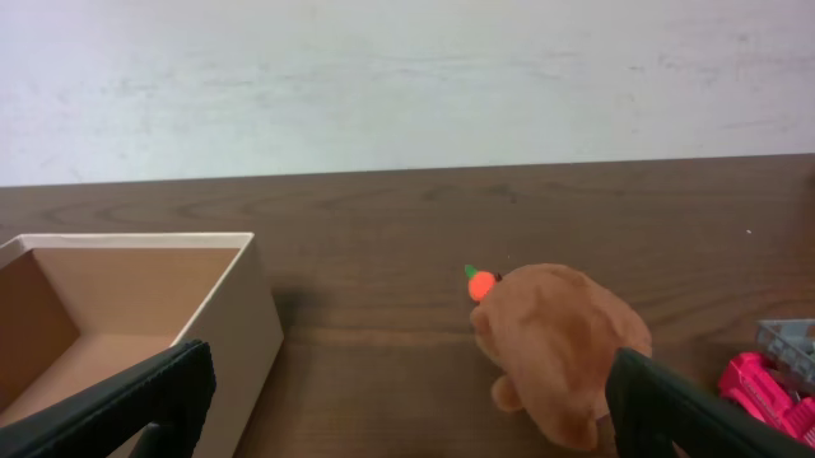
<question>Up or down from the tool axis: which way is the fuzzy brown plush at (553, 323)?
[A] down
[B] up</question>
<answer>A</answer>
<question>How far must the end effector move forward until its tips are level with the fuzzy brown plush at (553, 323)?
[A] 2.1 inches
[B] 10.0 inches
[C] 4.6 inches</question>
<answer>C</answer>
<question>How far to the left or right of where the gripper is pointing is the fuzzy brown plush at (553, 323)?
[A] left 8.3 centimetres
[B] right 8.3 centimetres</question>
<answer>B</answer>
